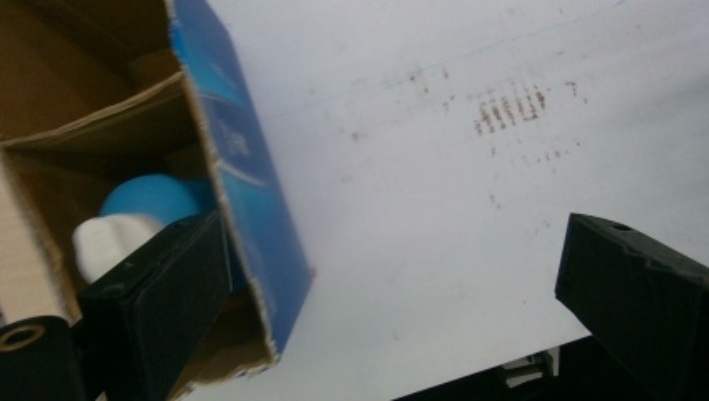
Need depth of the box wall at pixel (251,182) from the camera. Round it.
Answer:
0.23 meters
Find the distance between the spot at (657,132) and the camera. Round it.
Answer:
0.35 meters
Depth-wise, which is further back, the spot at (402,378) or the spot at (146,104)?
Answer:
the spot at (402,378)
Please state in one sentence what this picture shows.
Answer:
The picture shows a cardboard box with a blue exterior, holding a blue and white object, on a marked white surface between the dark jaws of a gripper.
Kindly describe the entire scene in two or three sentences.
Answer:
On the left, a divided cardboard box with a blue printed side holds a blue object with a white part. The rest of the view is mostly a white surface with brownish smudges and a faint blue line. Black gripper jaws intrude from the lower left and the right, and a dark area lies beyond the surface's edge at the bottom.
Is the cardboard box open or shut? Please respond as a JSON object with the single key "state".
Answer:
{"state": "open"}
